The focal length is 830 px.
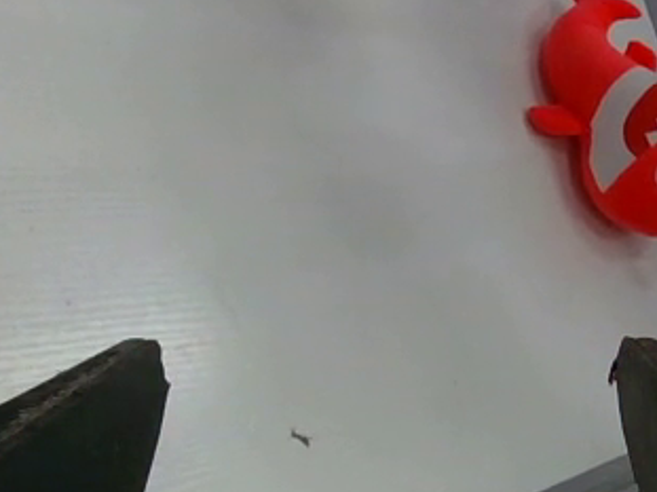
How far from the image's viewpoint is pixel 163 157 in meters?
0.416

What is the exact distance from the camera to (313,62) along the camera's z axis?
1.636 feet

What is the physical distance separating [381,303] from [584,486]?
0.635 feet

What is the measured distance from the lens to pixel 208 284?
1.342ft

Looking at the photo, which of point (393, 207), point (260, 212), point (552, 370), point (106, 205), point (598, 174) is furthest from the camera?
point (598, 174)

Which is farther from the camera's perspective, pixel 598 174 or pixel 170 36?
pixel 598 174

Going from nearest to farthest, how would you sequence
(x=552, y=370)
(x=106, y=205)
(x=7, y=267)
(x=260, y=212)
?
(x=7, y=267), (x=106, y=205), (x=260, y=212), (x=552, y=370)

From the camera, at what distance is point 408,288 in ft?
1.593

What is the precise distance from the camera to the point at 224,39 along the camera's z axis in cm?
46.4

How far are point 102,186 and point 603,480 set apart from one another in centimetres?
37.2

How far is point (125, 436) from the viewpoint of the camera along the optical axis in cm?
13.6

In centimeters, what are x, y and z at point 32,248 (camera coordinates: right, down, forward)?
(-12.4, 0.1, 36.4)

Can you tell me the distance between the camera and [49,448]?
0.109 metres

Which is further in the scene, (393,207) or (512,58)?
(512,58)

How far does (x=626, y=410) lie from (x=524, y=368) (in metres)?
0.394

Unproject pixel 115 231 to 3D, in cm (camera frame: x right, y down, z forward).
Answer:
(-9.6, -0.6, 38.9)

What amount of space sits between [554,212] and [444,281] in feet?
0.458

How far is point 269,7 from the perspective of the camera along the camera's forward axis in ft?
1.614

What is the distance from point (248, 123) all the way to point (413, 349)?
156 millimetres

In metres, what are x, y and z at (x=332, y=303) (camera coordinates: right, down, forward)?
(0.003, 0.031, 0.449)

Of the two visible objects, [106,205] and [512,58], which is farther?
[512,58]

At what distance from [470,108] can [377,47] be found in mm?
84

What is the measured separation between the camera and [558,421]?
527 millimetres
